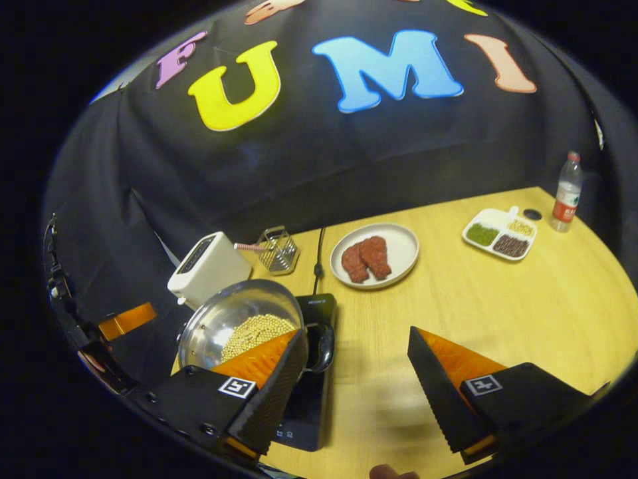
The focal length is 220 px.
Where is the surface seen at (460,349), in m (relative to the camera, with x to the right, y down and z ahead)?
(0.078, 0.072, 0.086)

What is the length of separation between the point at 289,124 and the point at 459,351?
2.092 ft

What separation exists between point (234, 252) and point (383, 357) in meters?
0.48

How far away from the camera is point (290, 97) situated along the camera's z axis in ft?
1.53

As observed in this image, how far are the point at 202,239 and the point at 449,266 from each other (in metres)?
0.66

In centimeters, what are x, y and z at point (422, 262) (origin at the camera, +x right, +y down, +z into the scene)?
(21.7, 5.5, 41.1)

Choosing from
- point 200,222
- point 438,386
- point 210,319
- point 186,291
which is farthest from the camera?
point 200,222

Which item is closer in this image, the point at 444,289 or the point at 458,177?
the point at 444,289

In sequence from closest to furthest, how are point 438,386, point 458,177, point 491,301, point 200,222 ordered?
point 438,386, point 491,301, point 458,177, point 200,222

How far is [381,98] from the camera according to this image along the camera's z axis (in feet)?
1.40

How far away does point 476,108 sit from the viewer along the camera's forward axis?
0.36m

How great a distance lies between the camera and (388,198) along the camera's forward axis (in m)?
0.60

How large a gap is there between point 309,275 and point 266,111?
1.743 ft

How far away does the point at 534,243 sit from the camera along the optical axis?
11.13 inches

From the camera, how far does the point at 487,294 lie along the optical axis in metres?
0.27

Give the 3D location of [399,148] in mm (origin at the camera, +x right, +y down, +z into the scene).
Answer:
(208, -285, 506)

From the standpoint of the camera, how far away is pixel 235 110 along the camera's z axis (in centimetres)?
49.6

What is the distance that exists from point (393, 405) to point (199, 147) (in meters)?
0.90

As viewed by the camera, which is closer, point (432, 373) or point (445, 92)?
point (432, 373)

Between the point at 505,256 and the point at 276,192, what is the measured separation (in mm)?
649

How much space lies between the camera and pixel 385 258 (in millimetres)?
446

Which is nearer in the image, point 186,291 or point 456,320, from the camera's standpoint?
point 456,320

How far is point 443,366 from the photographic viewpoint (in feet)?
0.24
